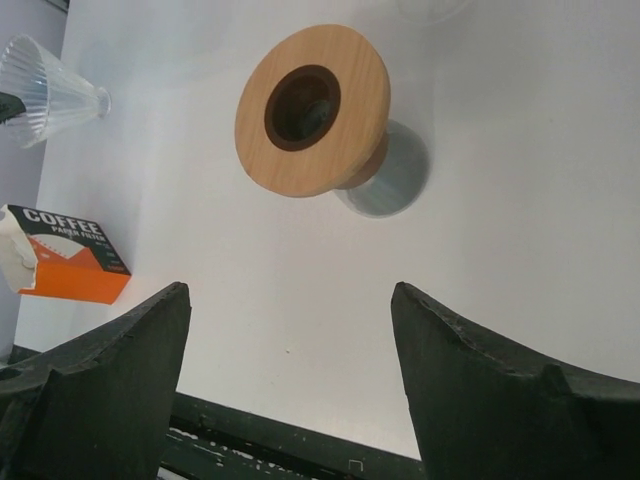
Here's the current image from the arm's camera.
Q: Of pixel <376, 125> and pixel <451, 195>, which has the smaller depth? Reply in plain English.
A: In this photo, of pixel <376, 125> and pixel <451, 195>, the one closer to the camera is pixel <376, 125>.
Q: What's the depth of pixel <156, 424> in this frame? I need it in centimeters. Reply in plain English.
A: From the lens, pixel <156, 424> is about 10.9cm away.
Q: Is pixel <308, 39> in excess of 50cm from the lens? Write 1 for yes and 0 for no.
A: 0
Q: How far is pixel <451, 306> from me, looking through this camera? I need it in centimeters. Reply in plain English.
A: In this image, the depth of pixel <451, 306> is roughly 36.1cm.
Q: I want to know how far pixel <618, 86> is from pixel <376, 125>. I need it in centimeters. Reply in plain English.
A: Pixel <376, 125> lies at a distance from pixel <618, 86> of about 19.8cm.
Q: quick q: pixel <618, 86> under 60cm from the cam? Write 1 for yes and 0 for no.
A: 1
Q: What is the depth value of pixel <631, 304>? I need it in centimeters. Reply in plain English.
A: From where the picture was taken, pixel <631, 304> is about 30.1cm away.
